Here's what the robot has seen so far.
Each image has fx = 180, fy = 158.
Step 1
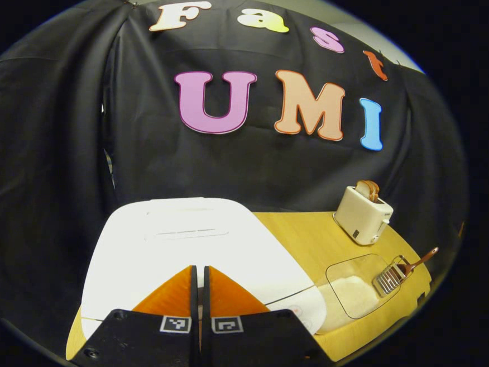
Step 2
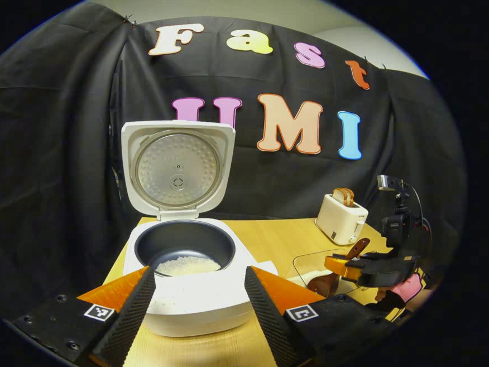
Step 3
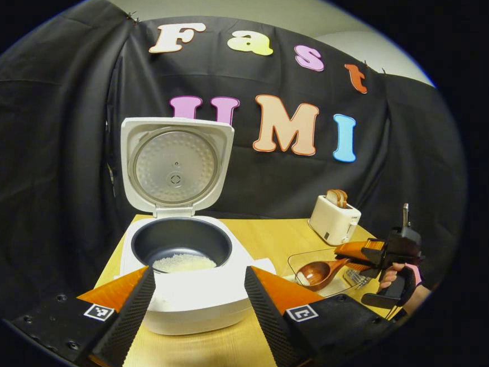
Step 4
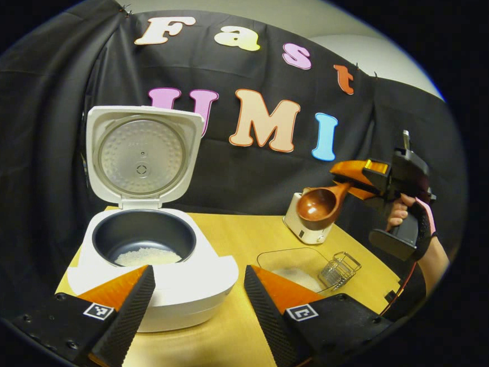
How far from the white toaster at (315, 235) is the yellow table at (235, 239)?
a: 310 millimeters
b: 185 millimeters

a

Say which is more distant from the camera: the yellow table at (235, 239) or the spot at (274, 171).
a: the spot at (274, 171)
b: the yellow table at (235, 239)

a

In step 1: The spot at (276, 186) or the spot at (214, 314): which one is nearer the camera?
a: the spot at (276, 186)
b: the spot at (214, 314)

b

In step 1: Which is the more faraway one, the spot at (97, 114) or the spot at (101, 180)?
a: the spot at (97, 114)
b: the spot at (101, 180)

b

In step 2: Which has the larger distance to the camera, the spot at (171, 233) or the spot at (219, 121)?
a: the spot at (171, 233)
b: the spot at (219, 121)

b

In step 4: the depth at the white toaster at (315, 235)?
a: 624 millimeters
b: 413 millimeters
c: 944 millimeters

a

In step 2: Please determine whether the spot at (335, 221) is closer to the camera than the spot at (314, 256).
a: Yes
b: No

b

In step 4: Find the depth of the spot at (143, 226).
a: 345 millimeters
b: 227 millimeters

a

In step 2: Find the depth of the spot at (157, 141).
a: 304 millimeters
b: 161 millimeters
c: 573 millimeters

a

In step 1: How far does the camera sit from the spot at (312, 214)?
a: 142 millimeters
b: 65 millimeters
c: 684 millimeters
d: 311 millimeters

c

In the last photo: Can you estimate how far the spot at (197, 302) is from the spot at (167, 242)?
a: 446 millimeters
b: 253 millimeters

b

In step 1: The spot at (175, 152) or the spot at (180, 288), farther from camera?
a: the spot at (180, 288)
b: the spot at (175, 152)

b

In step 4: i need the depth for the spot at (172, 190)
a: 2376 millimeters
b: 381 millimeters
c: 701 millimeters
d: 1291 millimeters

b

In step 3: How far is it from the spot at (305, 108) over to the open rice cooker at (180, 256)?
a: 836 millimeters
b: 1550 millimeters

a

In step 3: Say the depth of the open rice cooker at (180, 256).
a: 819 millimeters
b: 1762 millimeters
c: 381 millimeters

c

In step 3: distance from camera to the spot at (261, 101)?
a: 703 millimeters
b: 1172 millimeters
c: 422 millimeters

a

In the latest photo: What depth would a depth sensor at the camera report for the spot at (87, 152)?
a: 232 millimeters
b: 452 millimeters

a

